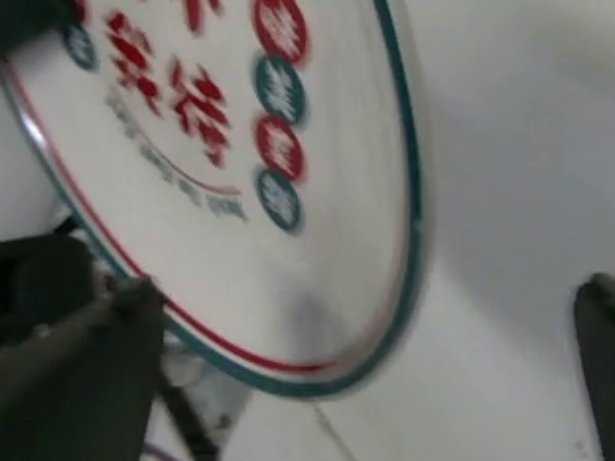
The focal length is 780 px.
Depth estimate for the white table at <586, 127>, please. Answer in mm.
374mm

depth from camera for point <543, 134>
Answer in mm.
394mm

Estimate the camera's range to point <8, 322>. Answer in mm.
501mm

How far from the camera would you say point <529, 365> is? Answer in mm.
385mm

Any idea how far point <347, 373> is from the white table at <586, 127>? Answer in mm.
258mm

